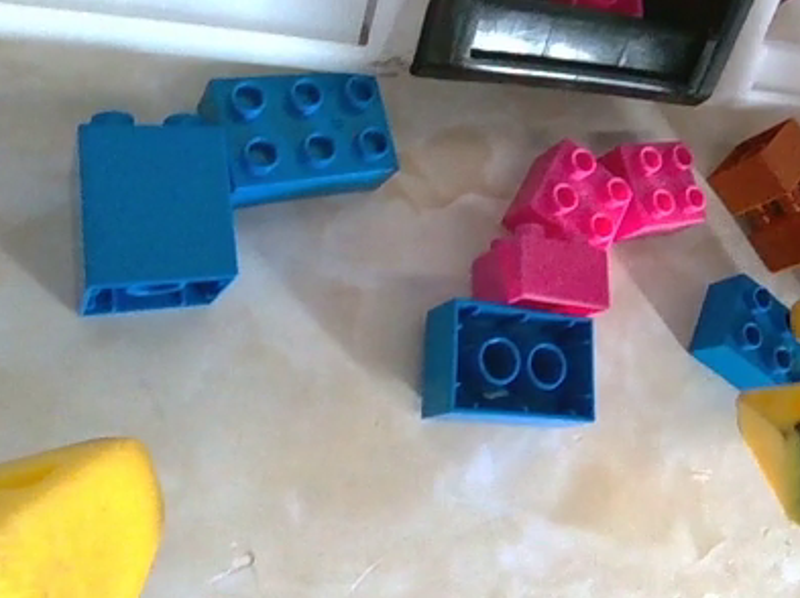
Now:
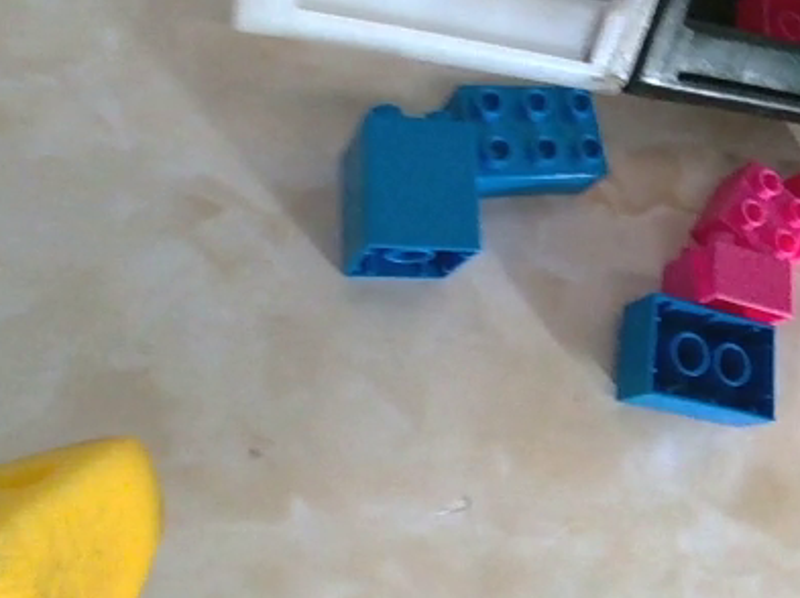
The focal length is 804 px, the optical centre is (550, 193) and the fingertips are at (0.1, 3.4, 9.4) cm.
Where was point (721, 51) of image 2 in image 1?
[518, 24]
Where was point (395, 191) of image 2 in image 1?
[123, 217]
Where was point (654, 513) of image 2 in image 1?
[472, 534]
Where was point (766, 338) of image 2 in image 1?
[583, 332]
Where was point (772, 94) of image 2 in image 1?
[580, 67]
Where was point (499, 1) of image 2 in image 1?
out of view
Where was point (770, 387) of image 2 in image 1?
[590, 385]
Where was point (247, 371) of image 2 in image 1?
out of view
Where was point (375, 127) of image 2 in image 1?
[92, 143]
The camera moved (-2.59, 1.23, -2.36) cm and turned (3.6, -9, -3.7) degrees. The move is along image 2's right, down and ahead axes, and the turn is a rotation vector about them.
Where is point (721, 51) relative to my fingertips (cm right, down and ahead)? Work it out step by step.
Same point in image 1: (518, 24)
Lens distortion: small
With the camera's turn undone = (518, 24) rotated by (-3.6, 9, 3.7) degrees = (654, 78)
Shift in x = 654 - 721 = -67 px
Pixels from centre = 654 - 550 = 104 px
Depth = (focal length × move right - pixels from centre × move ahead) / shift = (804 × (-2.59) - 104 × (-2.36)) / (-67) = (-2082.36 - (-245.44)) / (-67) = -1836.92 / (-67) = 27.4 cm
Right of the camera = (x - centre x) × depth / focal length = (721 - 550) × 27.4 / 804 = 5.8 cm
Down from the camera = (y - centre y) × depth / focal length = (51 - 193) × 27.4 / 804 = -4.8 cm
Offset = (right, down, depth) - fingertips = (5.8, -4.8, 27.4) - (0.1, 3.4, 9.4) = (5.7, -8.2, 18.0) cm
Would the fingertips close on that exact spot? no
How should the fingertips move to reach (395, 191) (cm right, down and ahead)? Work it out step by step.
Same point in image 1: (123, 217)
Lens distortion: small
With the camera's turn undone = (123, 217) rotated by (-3.6, 9, 3.7) degrees = (270, 243)
Shift in x = 270 - 395 = -125 px
Pixels from centre = 270 - 550 = -280 px
Depth = (focal length × move right - pixels from centre × move ahead) / shift = (804 × (-2.59) - (-280) × (-2.36)) / (-125) = (-2082.36 - 660.8) / (-125) = -2743.16 / (-125) = 21.9 cm
Right of the camera = (x - centre x) × depth / focal length = (395 - 550) × 21.9 / 804 = -4.2 cm
Down from the camera = (y - centre y) × depth / focal length = (191 - 193) × 21.9 / 804 = -0.1 cm
Offset = (right, down, depth) - fingertips = (-4.2, -0.1, 21.9) - (0.1, 3.4, 9.4) = (-4.3, -3.5, 12.5) cm
Would the fingertips close on that exact spot? no
